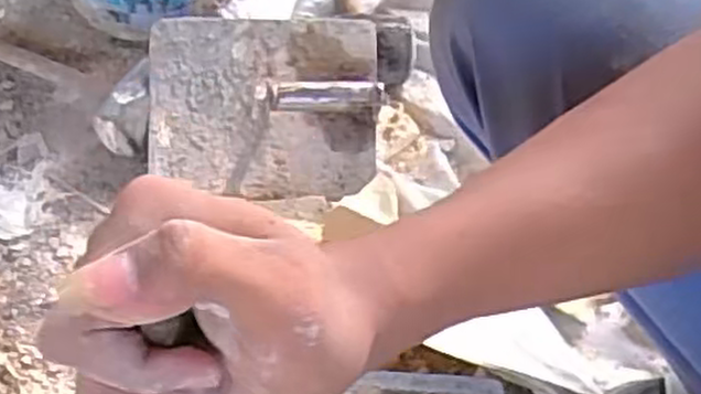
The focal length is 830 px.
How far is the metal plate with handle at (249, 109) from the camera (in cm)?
74.0
